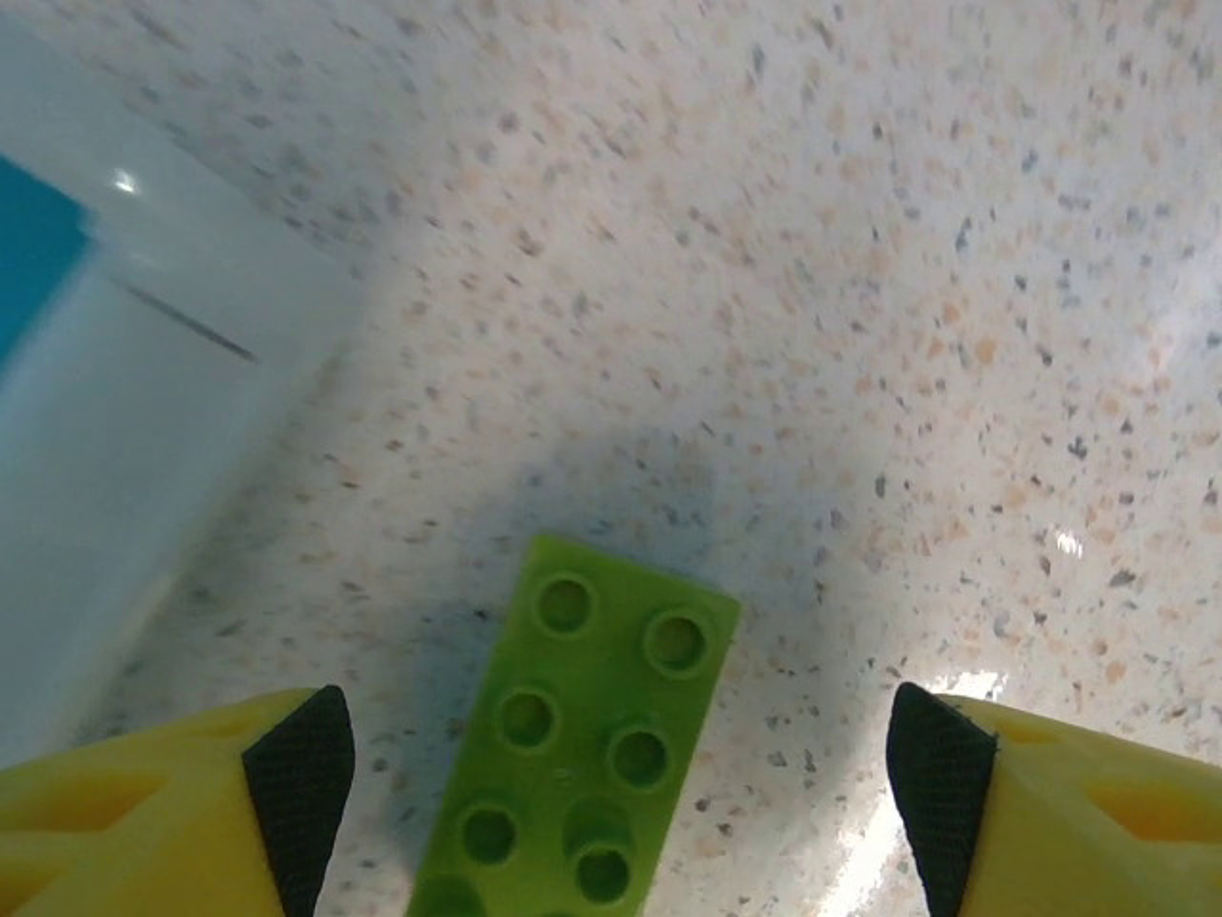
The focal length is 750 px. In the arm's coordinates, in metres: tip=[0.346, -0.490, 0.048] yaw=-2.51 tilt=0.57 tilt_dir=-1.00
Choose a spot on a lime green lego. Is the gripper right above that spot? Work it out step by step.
Lime green lego: pixel (583, 730)
Spot straight below the gripper: (619, 714)
Gap right in the picture ≈ -0.005 m
Gap up in the picture ≈ -0.001 m
Picture right, in the arm's axes = (cos(yaw), sin(yaw)) = (cos(-2.51), sin(-2.51)) = (-0.807, -0.590)
Picture up, in the arm's axes = (-sin(yaw), cos(yaw)) = (0.590, -0.807)
Move = gap right × picture right + gap up × picture up = -0.005 × (-0.807, -0.590) + (-0.001) × (0.590, -0.807) = (0.003, 0.004) m
Target = tip + move = (0.346, -0.490) + (0.003, 0.004) = (0.349, -0.486) m
Distance to move = √(0.003² + 0.004²) = 0.005 m
Lined up (within 0.02 m)? 0.005 < 0.02, so yes
